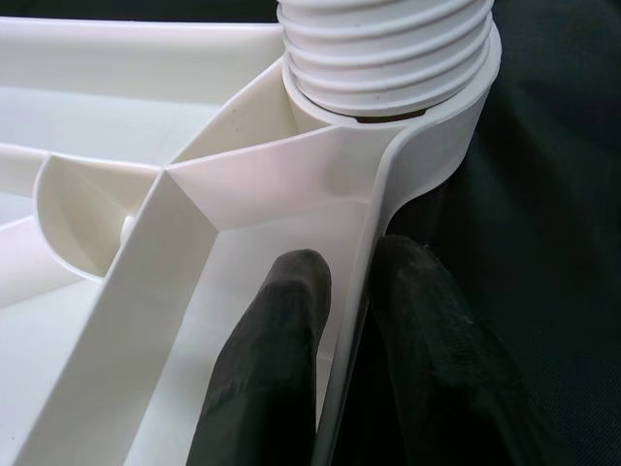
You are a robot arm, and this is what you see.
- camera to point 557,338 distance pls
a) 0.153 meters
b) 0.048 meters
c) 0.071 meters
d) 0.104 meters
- d
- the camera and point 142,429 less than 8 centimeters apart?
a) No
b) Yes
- a
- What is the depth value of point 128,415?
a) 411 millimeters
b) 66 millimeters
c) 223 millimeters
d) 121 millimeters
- d
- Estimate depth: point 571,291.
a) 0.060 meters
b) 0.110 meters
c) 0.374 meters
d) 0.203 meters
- b
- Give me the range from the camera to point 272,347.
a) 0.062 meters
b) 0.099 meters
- a
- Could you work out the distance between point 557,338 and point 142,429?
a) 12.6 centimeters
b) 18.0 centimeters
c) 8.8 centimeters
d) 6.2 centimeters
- a
